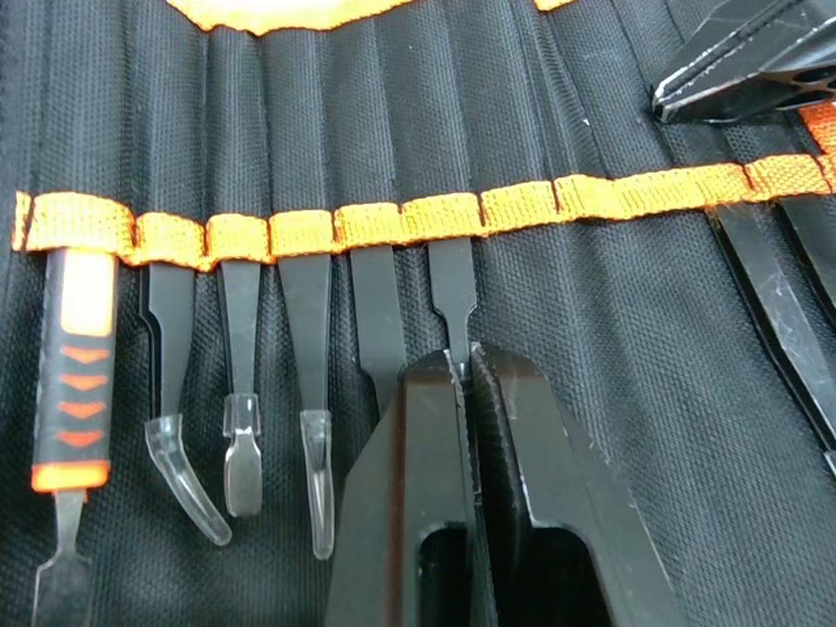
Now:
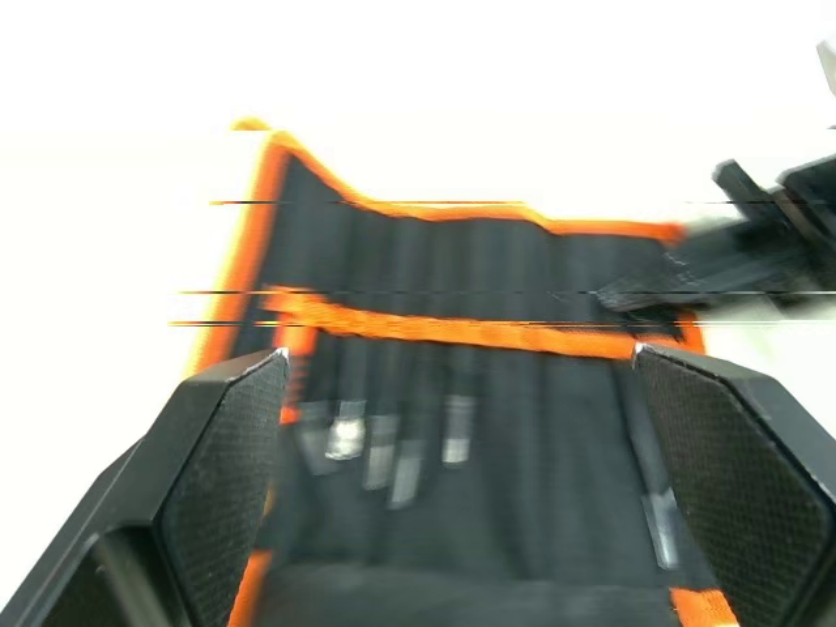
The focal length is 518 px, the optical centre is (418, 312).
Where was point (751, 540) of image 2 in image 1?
on the gripper
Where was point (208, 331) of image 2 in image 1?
out of view
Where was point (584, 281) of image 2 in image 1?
[623, 80]
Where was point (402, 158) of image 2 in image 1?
out of view
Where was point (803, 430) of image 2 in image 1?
on the gripper
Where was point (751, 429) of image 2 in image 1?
on the gripper
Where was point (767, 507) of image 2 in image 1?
on the gripper
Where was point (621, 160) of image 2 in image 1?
out of view
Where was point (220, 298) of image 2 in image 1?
out of view
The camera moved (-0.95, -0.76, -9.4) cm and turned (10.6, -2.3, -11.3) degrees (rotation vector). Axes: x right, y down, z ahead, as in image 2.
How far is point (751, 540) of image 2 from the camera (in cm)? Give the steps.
Match in image 1: it moves with the camera, so can't triangulate
Depth: about 6.7 cm
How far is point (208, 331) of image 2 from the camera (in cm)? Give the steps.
Match in image 1: out of view, so can't triangulate
Depth: about 19.9 cm
